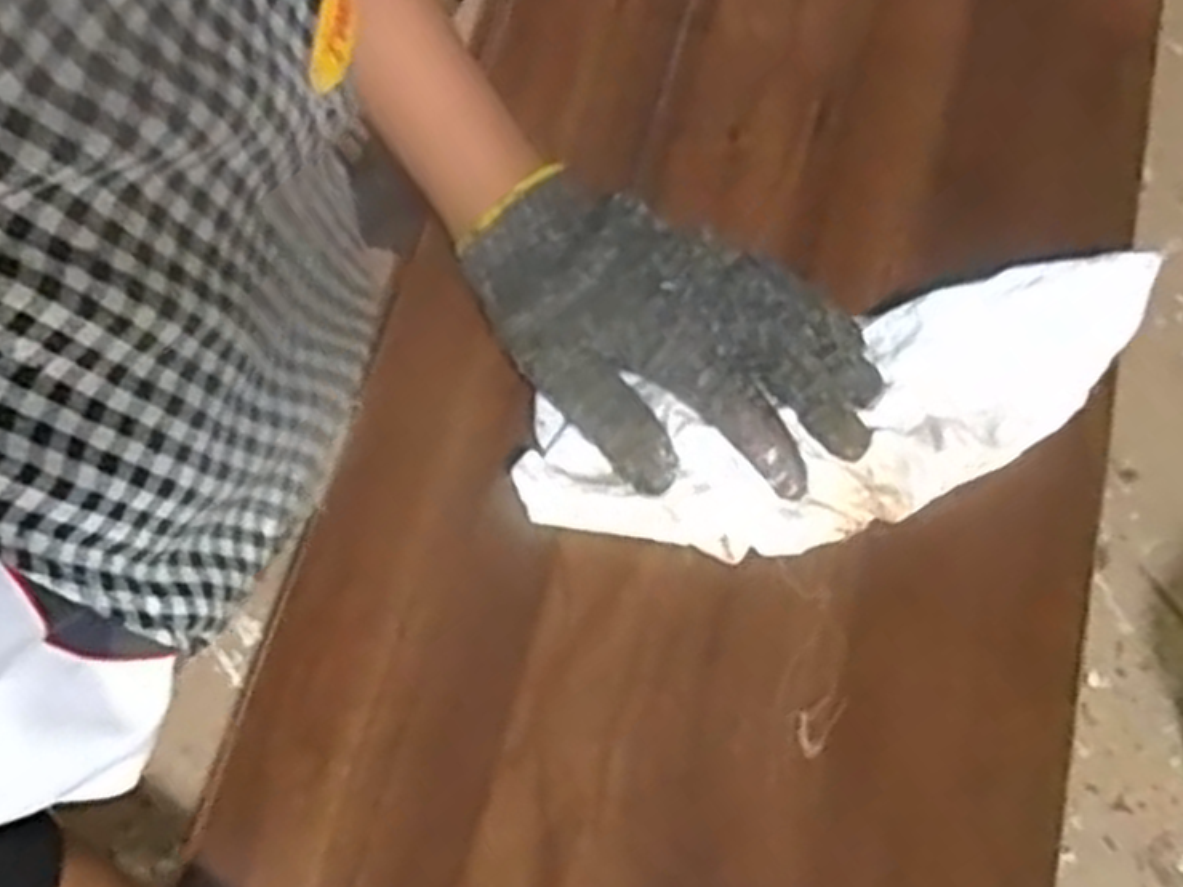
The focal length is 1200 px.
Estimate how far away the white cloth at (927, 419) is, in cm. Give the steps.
Endpoints: (515, 492), (1146, 314)
Physical span ≈ 27.1 cm
Span in the image = sqrt((1146 - 515)^2 + (492 - 314)^2) = 656 px
Depth = focal length * physical span / span in the image = 1200 * 27.1 / 656 = 49.6 cm
